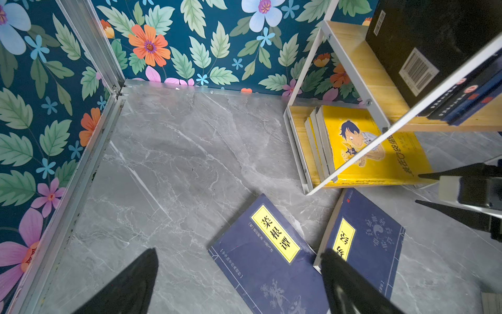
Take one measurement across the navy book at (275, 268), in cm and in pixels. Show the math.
Physical span ≈ 12.9 cm
Opposite edges: (243, 298), (306, 242)
Span in the image = sqrt((306 - 243)^2 + (298 - 242)^2) = 84 px
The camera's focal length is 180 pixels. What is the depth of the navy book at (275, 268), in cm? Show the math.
Distance = focal length * physical span / span in the image = 180 * 12.9 / 84 = 27.6 cm
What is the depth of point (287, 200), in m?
0.350
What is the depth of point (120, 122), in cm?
38.2
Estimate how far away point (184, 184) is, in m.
0.336
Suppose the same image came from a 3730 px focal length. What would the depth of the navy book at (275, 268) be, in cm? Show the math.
Distance = focal length * physical span / span in the image = 3730 * 12.9 / 84 = 572.8 cm
